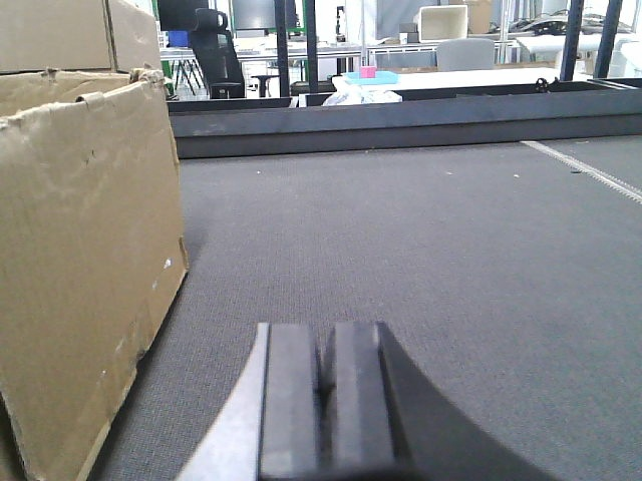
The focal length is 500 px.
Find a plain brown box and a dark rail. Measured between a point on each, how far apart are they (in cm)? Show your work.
Plain brown box: pixel (80, 261), depth ~ 27.6 cm
Dark rail: pixel (401, 115), depth ~ 93.9 cm
Gap in the image plane ~ 36.5 cm
Depth gap = 93.9 - 27.6 = 66.3 cm
Straight-line distance = sqrt(gap in the image plane**2 + depth gap**2) = sqrt(36.5**2 + 66.3**2) = 75.7 cm
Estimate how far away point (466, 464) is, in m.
0.065
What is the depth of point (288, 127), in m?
0.935
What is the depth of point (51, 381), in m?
0.243
